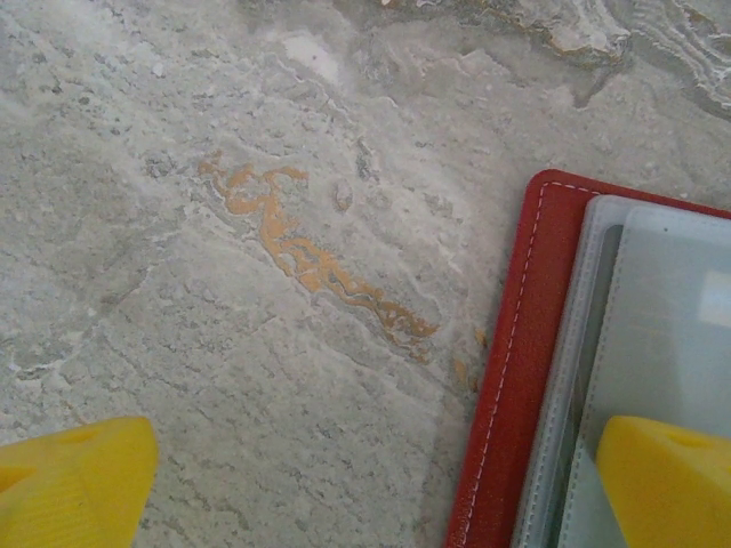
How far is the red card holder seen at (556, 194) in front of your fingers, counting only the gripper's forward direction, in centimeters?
Approximately 3.7 cm.
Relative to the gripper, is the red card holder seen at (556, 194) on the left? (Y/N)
N
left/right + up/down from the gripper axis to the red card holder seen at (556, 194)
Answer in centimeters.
4.3 cm right / 4.3 cm up.
